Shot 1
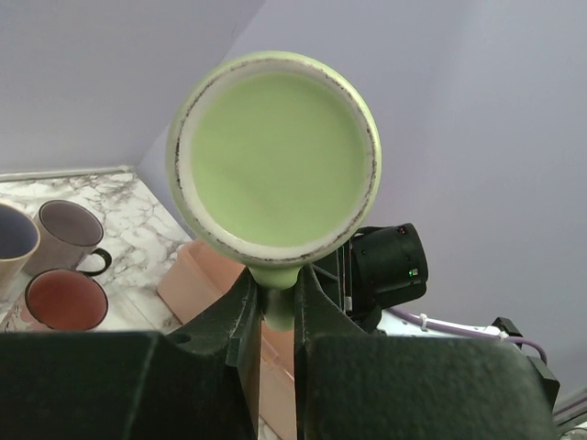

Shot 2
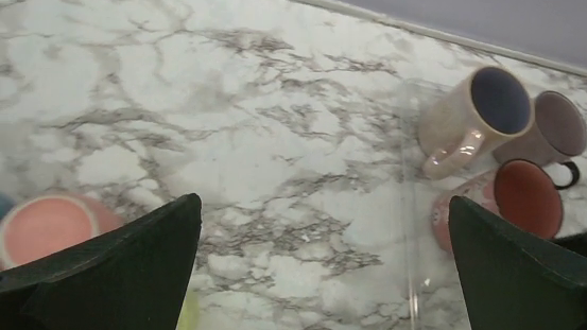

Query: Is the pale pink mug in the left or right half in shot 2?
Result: left
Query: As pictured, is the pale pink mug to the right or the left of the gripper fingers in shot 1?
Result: left
